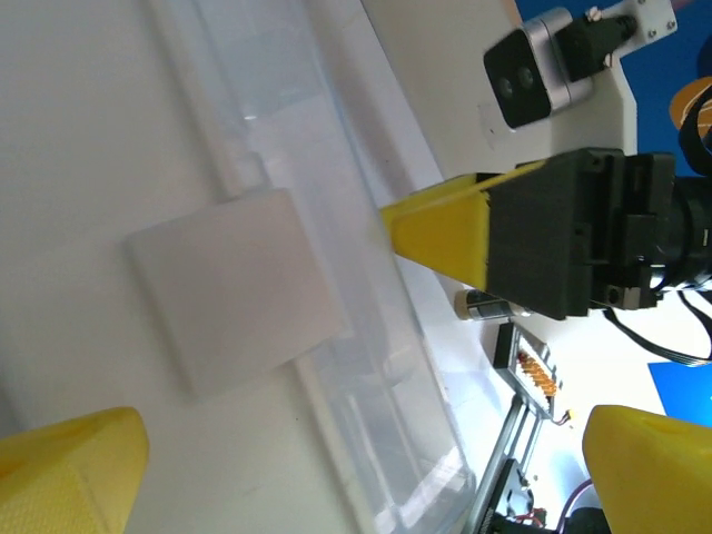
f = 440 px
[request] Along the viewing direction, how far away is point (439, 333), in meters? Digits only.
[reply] 0.470
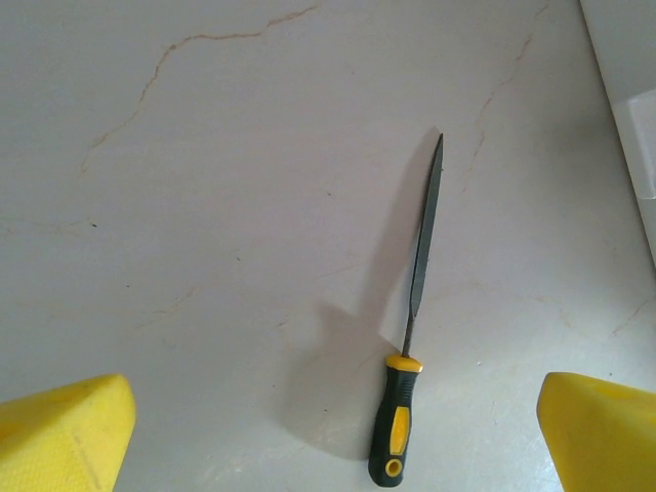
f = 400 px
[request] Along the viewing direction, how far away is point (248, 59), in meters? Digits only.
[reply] 0.177
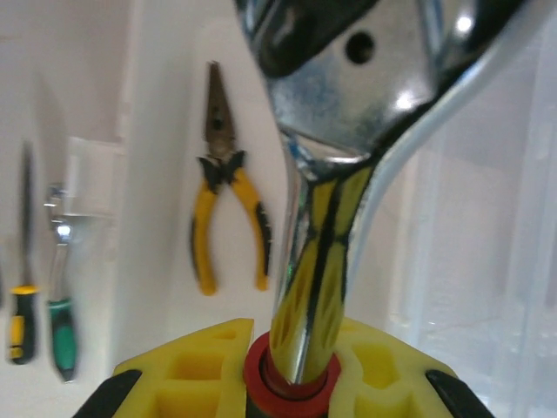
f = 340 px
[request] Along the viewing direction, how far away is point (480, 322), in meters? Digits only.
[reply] 0.222
